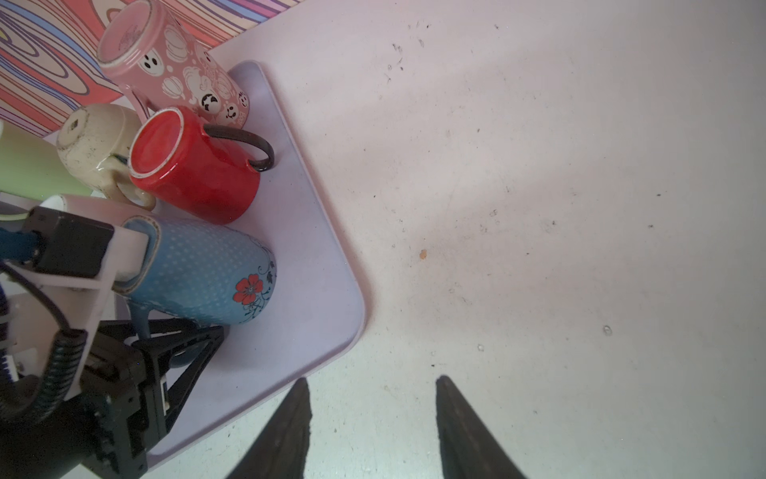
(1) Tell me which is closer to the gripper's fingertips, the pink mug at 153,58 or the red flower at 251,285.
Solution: red flower
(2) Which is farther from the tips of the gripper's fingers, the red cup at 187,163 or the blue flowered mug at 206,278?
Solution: red cup
